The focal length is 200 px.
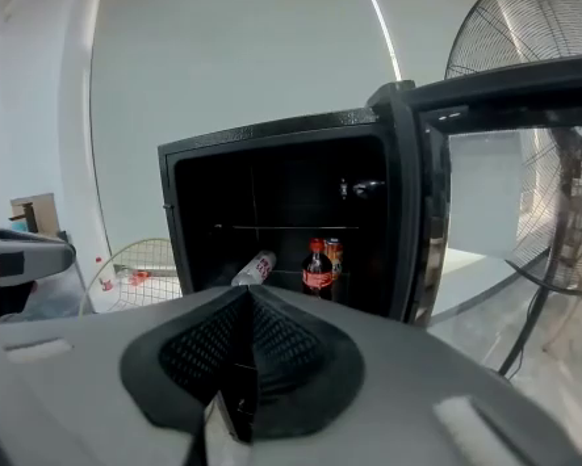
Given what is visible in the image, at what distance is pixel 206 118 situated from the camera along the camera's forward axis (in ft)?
2.551

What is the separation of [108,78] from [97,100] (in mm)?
148

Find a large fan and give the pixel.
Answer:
[569,30]

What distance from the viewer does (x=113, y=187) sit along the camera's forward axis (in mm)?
803

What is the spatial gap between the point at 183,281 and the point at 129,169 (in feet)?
2.870

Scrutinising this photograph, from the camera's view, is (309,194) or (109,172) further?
(109,172)

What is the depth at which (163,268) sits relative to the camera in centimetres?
100.3

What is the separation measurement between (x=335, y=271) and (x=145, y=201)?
967 mm

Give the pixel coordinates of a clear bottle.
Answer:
(254, 269)

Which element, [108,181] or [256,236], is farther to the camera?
[108,181]

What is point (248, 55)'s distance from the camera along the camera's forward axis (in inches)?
27.61

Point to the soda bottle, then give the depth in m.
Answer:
(317,269), 0.427 m

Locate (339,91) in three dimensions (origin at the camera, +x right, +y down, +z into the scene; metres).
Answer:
(0.270, -0.678, 0.827)

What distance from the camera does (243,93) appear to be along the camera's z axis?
0.766 m

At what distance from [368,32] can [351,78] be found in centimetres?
33.0

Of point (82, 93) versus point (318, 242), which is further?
point (82, 93)

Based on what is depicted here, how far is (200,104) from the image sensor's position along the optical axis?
74.7 centimetres

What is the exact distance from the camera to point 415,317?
0.214 metres

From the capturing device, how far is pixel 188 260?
34.1 centimetres

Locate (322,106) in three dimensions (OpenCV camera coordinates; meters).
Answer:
(0.175, -0.596, 0.843)

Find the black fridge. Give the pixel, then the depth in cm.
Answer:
[280,204], 59.2 cm
